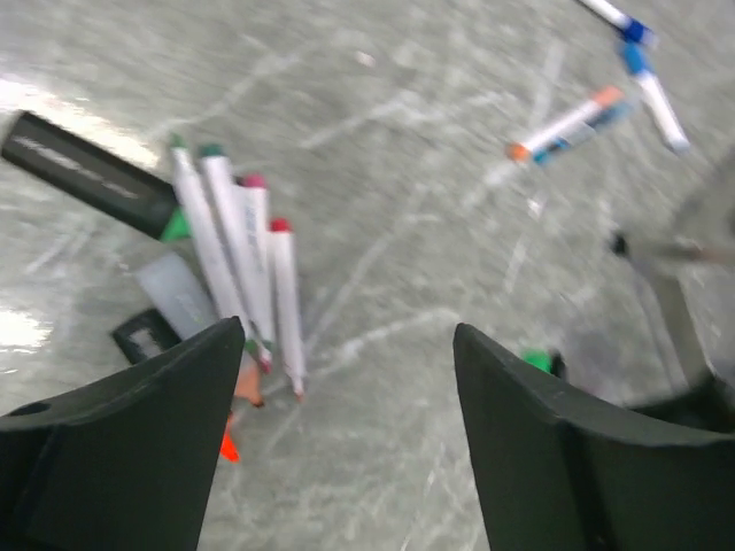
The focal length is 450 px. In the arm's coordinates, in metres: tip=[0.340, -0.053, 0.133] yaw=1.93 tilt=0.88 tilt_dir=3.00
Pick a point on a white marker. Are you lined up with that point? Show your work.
White marker: at (281, 235)
Spot straight below the gripper: (257, 287)
Gap right in the picture ≈ 0.017 m
Gap up in the picture ≈ 0.027 m
Picture right, in the arm's axes = (cos(yaw), sin(yaw)) = (cos(1.93), sin(1.93)) = (-0.352, 0.936)
Picture up, in the arm's axes = (-sin(yaw), cos(yaw)) = (-0.936, -0.352)
Move = gap right × picture right + gap up × picture up = 0.017 × (-0.352, 0.936) + 0.027 × (-0.936, -0.352) = (-0.031, 0.006) m
New position = tip + move = (0.340, -0.053) + (-0.031, 0.006) = (0.309, -0.047) m
Length of the move = √((-0.031)² + 0.006²) = 0.032 m
Lined up (within 0.02 m)? 0.032 ≥ 0.02, so no
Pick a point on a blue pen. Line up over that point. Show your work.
Blue pen: at (618, 109)
Spot straight below the gripper: (257, 287)
Gap right in the picture ≈ 0.321 m
Gap up in the picture ≈ 0.132 m
Picture right, in the arm's axes = (cos(yaw), sin(yaw)) = (cos(1.93), sin(1.93)) = (-0.352, 0.936)
Picture up, in the arm's axes = (-sin(yaw), cos(yaw)) = (-0.936, -0.352)
Move = gap right × picture right + gap up × picture up = 0.321 × (-0.352, 0.936) + 0.132 × (-0.936, -0.352) = (-0.237, 0.254) m
New position = tip + move = (0.340, -0.053) + (-0.237, 0.254) = (0.103, 0.201) m
Length of the move = √((-0.237)² + 0.254²) = 0.347 m
Lined up before moving (within 0.02 m)? 0.347 ≥ 0.02, so no
